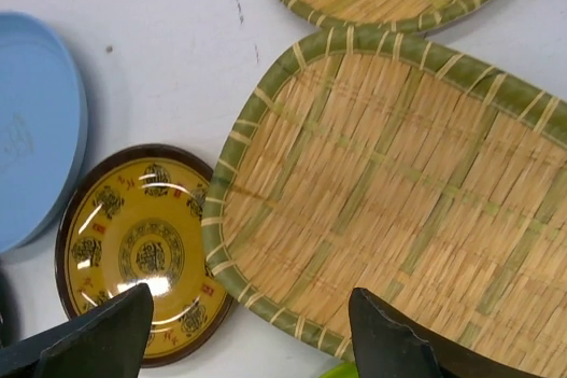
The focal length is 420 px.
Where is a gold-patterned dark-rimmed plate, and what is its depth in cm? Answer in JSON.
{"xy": [129, 231], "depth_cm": 30.4}
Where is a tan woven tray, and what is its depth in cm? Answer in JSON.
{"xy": [397, 8], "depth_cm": 23.7}
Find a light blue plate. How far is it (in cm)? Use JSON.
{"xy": [4, 107], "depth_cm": 36.3}
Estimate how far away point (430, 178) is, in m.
0.229
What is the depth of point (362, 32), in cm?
22.3
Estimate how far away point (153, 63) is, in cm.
31.3
